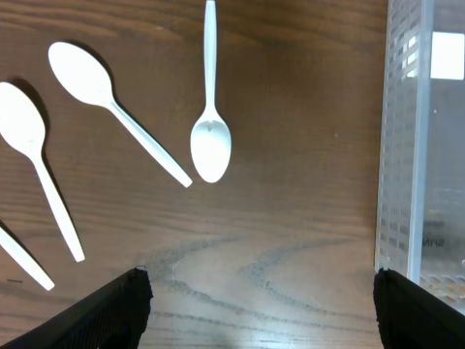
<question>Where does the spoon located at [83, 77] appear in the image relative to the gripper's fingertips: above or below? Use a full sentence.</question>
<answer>In the image, the spoon located at [83, 77] is above the gripper's fingertips.</answer>
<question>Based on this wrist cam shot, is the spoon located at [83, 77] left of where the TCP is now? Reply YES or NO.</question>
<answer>YES</answer>
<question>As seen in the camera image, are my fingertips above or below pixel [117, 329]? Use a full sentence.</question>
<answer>The fingertips appear above pixel [117, 329] in the camera image.</answer>
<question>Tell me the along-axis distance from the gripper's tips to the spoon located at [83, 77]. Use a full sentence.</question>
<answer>The along-axis distance from the fingertips to the spoon located at [83, 77] works out to 22.3 centimeters.</answer>
